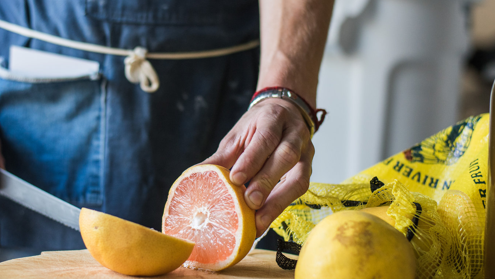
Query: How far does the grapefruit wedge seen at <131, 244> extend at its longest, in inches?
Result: 4.1 inches
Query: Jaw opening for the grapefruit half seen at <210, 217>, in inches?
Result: 4.2 inches
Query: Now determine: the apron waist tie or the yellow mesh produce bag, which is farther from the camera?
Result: the apron waist tie
